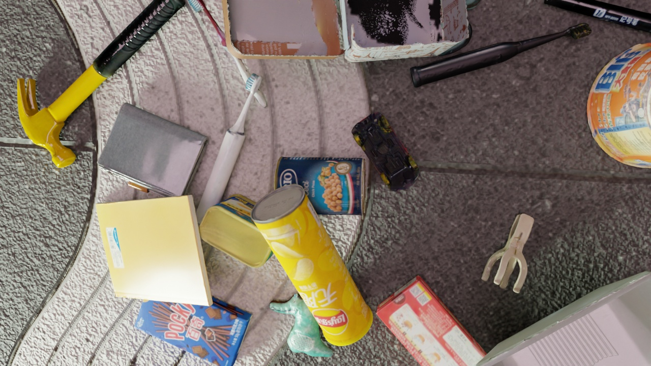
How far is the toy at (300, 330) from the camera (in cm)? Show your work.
Opposite edges: (294, 294), (327, 357)
True size across the view ≈ 10.0 cm
Size in the image = √((327 - 294)² + (357 - 294)²) = 71 px
Focal length ≈ 470 px
Depth = focal length × true size / size in the image = 470 × 10.0 / 71 = 66.2 cm
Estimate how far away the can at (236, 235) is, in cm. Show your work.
Opposite edges: (203, 216), (272, 255)
True size across the view ≈ 10.4 cm
Size in the image = √((272 - 203)² + (255 - 216)²) = 79 px
Depth = focal length × true size / size in the image = 470 × 10.4 / 79 = 61.9 cm
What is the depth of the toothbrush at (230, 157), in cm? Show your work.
Opposite edges: (255, 74), (199, 224)
True size across the view ≈ 21.6 cm
Size in the image = √((255 - 199)² + (224 - 74)²) = 160 px
Depth = focal length × true size / size in the image = 470 × 21.6 / 160 = 63.5 cm
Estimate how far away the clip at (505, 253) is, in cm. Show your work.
Opposite edges: (529, 215), (499, 286)
True size across the view ≈ 9.6 cm
Size in the image = √((529 - 499)² + (286 - 215)²) = 77 px
Depth = focal length × true size / size in the image = 470 × 9.6 / 77 = 58.6 cm
